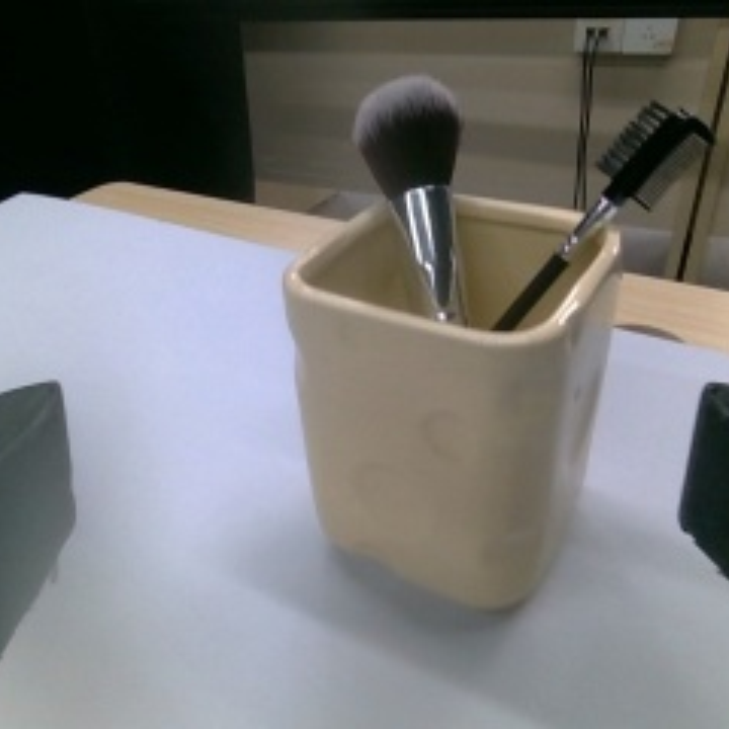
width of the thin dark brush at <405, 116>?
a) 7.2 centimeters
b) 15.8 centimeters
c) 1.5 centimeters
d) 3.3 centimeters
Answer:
d) 3.3 centimeters
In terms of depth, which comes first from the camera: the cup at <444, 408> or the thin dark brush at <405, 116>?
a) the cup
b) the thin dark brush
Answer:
a) the cup
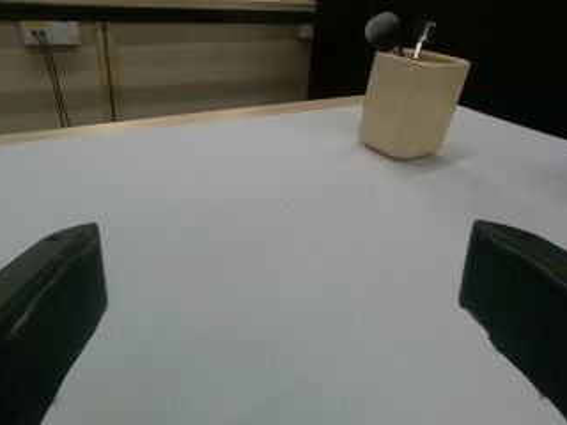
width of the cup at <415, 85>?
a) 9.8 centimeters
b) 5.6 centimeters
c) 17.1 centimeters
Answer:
a) 9.8 centimeters
